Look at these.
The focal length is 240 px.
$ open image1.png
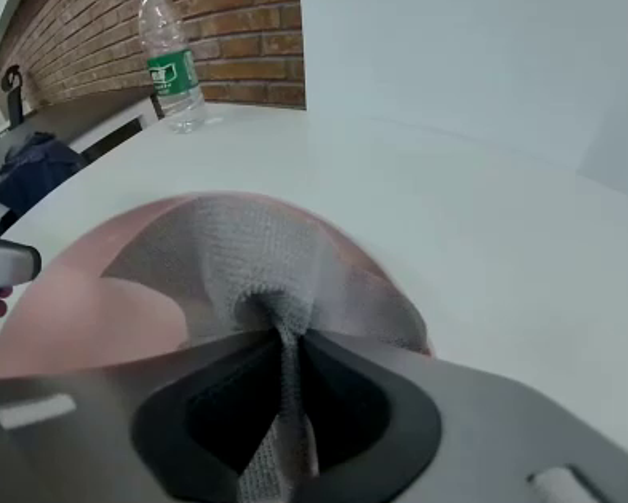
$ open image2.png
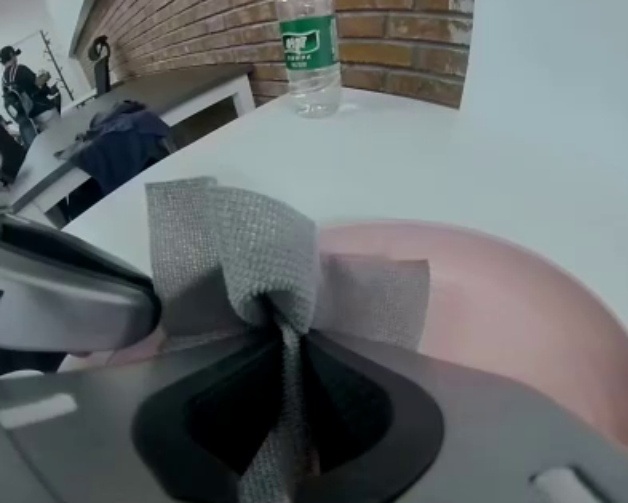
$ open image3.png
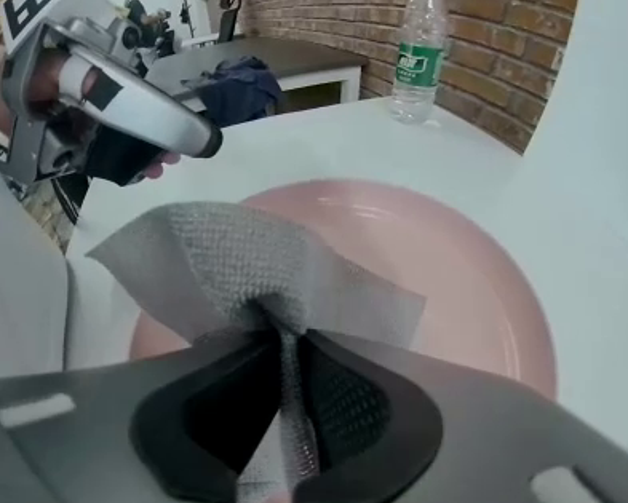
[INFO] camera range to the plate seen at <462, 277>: 16.8cm.
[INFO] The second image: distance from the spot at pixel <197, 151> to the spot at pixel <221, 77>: 53.7cm.
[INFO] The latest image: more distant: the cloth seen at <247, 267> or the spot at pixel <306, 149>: The spot at pixel <306, 149>.
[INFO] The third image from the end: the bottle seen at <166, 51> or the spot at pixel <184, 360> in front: The spot at pixel <184, 360>.
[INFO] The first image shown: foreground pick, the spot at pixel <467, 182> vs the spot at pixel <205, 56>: The spot at pixel <467, 182>.
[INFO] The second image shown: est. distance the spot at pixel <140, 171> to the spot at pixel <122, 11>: 141.3cm.
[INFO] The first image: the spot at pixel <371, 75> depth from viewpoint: 26.4cm.
